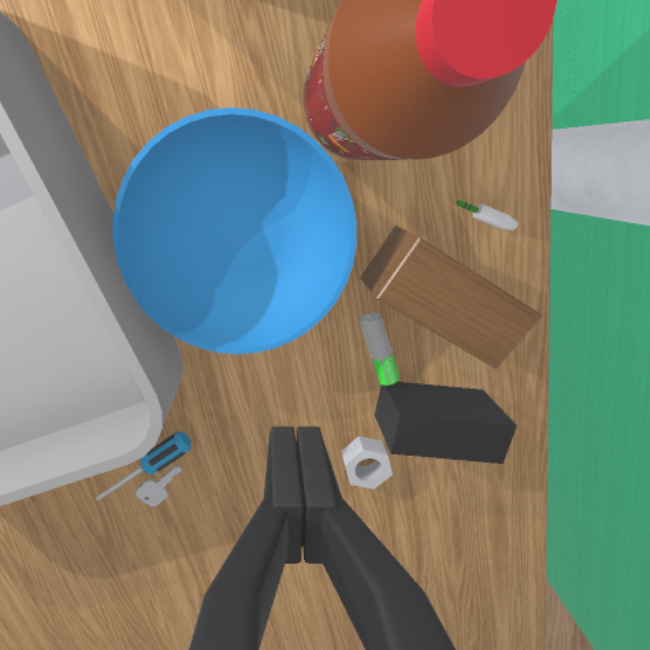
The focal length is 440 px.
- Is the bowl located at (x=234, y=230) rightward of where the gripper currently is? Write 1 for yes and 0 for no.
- 0
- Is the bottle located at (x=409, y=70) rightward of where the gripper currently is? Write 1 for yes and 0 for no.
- 1
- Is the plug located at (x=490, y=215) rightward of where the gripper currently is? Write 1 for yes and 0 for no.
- 1
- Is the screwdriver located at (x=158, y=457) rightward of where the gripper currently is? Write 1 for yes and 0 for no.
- 0
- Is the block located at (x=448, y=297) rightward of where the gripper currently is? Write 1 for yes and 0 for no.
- 1
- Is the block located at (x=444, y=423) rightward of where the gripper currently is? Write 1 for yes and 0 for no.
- 1
